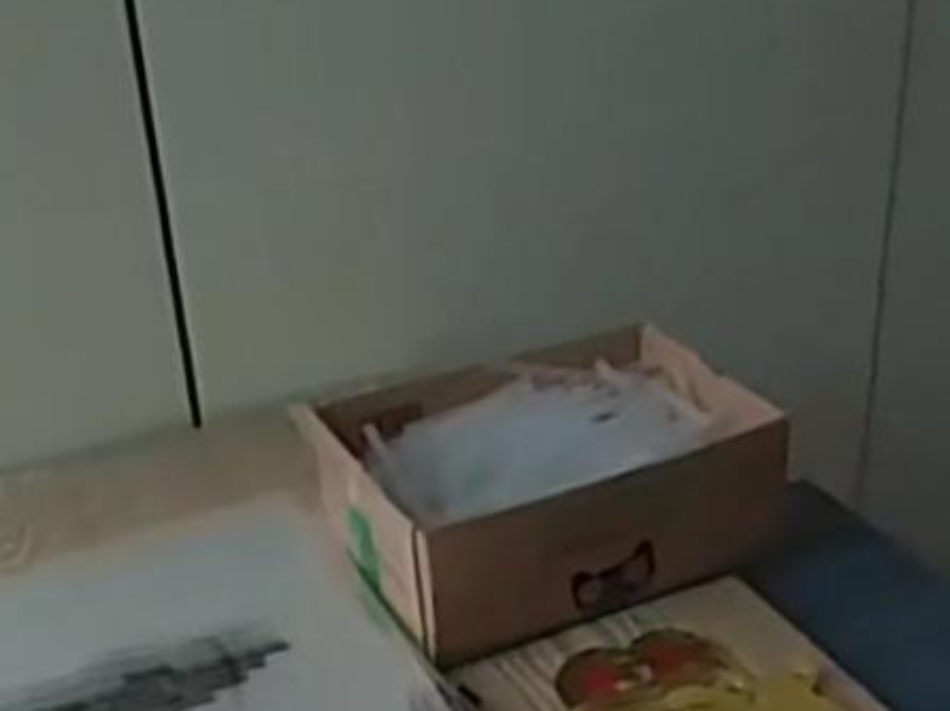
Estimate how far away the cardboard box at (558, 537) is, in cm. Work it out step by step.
Edge pixels: (337, 531), (788, 425)
Actual size ≈ 20.8 cm
Size in the image = sqrt((788 - 337)^2 + (531 - 425)^2) = 463 px
Focal length ≈ 1570 px
Depth = focal length * actual size / size in the image = 1570 * 20.8 / 463 = 70.5 cm
